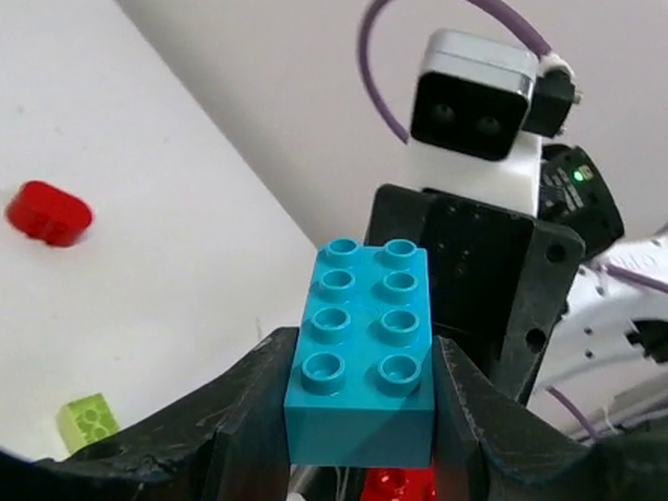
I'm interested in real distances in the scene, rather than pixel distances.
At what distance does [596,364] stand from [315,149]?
51.4 cm

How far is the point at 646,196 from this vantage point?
2.377ft

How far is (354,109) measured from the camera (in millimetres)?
842

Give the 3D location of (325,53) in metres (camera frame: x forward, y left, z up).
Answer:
(0.833, 0.010, 0.271)

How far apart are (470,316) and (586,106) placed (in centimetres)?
58.8

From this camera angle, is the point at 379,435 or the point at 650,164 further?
the point at 650,164

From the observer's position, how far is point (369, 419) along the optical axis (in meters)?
0.120

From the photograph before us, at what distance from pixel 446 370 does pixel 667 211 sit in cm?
73.1

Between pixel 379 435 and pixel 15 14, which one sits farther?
pixel 15 14

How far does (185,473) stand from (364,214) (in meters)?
0.823

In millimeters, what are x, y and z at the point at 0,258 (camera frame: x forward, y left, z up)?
(511, 274, -7)

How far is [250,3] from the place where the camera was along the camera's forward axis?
853 mm

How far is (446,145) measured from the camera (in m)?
0.235

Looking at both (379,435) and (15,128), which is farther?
(15,128)

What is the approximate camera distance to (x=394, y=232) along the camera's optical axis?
0.221m

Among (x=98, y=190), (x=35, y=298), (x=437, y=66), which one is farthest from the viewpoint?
(x=98, y=190)

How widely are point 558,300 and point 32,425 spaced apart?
40.0cm

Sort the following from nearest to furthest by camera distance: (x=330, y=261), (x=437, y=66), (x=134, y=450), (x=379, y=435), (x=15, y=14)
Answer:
(x=134, y=450), (x=379, y=435), (x=330, y=261), (x=437, y=66), (x=15, y=14)

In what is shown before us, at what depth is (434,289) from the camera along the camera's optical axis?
23.4 centimetres

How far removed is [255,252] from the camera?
770mm

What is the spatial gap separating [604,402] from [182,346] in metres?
0.618

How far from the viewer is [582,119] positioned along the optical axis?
726mm

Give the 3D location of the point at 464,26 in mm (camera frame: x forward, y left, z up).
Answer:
(751, -166, 284)
